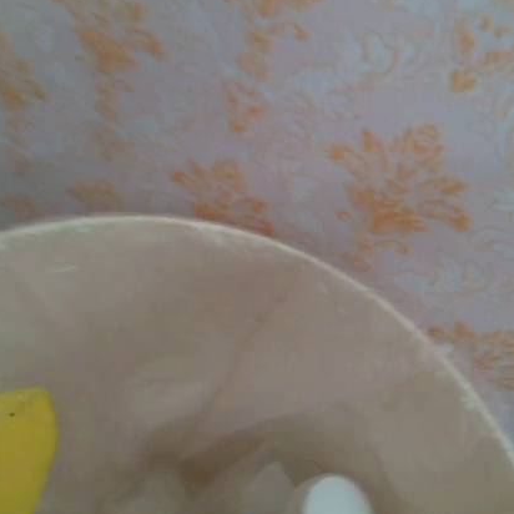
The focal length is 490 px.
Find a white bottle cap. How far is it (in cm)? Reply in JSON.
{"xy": [332, 509], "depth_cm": 21.3}
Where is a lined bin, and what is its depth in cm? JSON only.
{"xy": [270, 245], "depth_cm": 20.8}
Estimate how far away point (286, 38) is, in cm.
17.0
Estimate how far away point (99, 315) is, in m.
0.223
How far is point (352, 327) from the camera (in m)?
0.213
